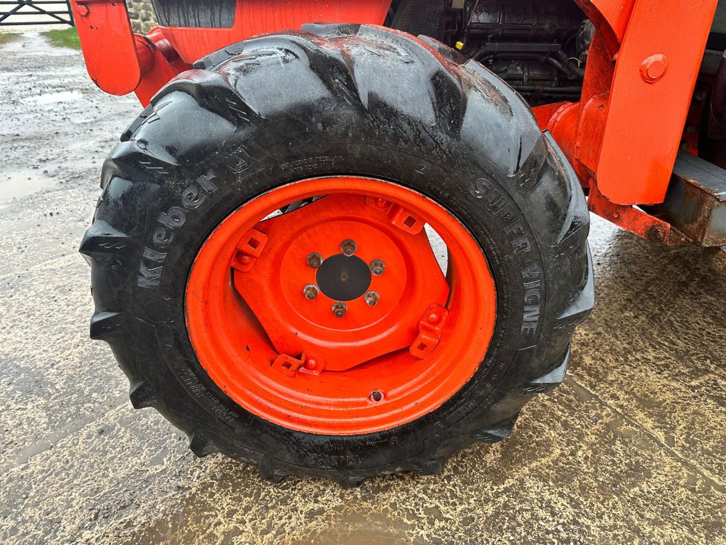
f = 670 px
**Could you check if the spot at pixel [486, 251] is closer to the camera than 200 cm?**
Yes

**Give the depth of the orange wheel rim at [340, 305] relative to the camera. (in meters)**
1.300 m

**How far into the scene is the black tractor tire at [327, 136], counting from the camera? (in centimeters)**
101.4 cm

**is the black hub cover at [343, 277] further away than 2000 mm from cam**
No

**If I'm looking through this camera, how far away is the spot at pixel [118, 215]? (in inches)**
41.4 in

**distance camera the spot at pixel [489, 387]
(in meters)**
1.187 m

